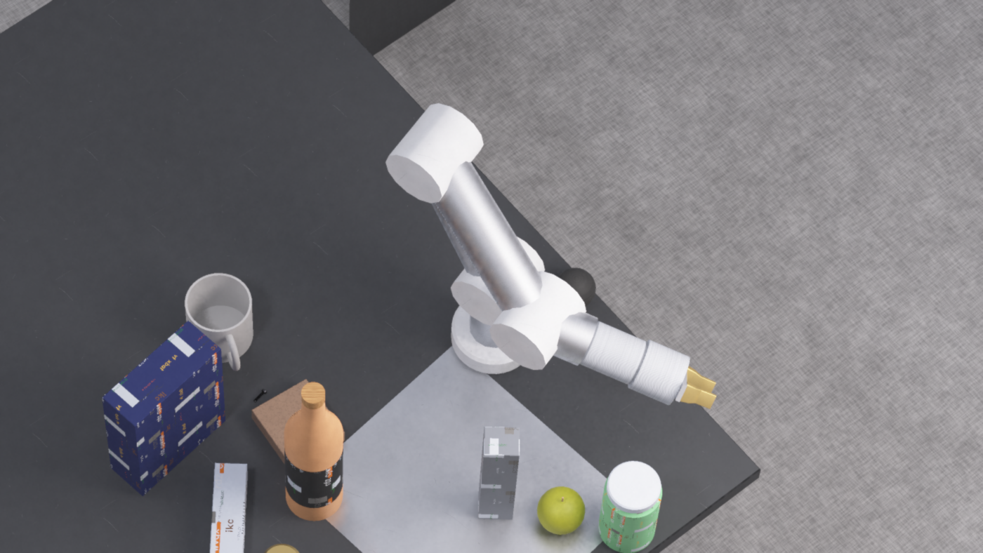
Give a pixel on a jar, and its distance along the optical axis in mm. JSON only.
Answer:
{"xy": [630, 507], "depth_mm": 4529}

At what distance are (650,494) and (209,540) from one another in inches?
23.20

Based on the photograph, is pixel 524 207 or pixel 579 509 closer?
pixel 579 509

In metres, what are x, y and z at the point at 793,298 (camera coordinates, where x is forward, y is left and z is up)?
(5.624, -0.484, -0.035)

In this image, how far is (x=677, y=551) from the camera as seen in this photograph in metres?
5.402

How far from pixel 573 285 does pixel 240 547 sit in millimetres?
589

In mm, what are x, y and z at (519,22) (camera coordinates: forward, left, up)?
(5856, -46, 424)

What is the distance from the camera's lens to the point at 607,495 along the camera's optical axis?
14.945 feet

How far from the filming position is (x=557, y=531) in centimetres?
462.6

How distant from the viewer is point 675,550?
540.2cm

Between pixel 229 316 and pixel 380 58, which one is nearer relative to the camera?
pixel 229 316

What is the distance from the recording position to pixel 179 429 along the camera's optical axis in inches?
181.35

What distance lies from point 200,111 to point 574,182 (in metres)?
0.939

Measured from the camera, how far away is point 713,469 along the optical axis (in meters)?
4.713

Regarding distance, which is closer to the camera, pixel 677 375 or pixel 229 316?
pixel 677 375

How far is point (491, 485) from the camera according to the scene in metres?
4.571

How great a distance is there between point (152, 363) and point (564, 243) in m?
1.274

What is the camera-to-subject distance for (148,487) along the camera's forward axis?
4.655 metres
